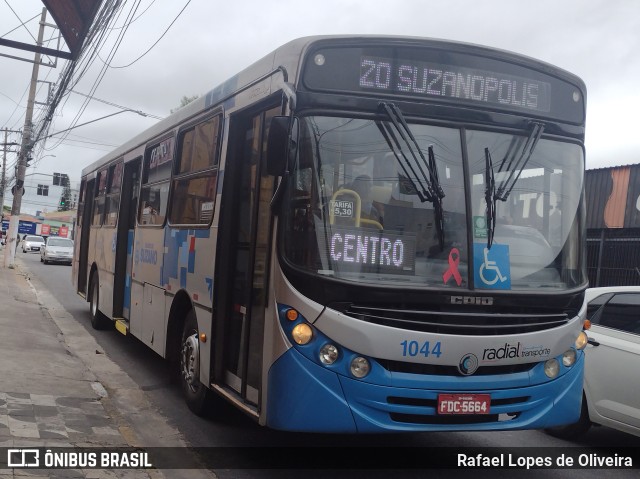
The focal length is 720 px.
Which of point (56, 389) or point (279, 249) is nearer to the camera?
point (279, 249)

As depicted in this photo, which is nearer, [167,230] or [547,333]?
[547,333]

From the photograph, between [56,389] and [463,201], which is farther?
[56,389]

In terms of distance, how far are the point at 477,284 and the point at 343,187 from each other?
3.75ft

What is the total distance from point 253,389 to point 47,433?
5.57 feet

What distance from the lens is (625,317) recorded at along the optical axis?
666 centimetres

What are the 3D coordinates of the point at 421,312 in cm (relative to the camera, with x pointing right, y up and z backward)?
(68, -49, -478)

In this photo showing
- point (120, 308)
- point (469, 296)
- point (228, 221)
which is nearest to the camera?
point (469, 296)

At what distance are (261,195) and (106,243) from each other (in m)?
6.76

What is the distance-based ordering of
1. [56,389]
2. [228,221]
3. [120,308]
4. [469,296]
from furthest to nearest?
[120,308], [56,389], [228,221], [469,296]

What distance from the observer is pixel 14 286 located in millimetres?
20172

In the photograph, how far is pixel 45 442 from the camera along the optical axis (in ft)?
17.5

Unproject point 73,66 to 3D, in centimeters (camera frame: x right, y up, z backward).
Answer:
(-483, 339, -1403)

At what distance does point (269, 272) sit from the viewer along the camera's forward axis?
512cm

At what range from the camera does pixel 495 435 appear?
23.2ft

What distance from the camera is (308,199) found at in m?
4.90

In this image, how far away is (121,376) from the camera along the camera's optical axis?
9000 mm

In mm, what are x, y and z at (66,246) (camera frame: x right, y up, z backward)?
(-13624, -376, -38500)

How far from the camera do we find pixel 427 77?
5.21m

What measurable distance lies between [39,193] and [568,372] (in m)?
61.0

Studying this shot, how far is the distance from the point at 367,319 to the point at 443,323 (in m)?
0.52

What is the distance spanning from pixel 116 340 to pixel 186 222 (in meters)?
5.42

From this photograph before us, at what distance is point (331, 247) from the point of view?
4.83 metres
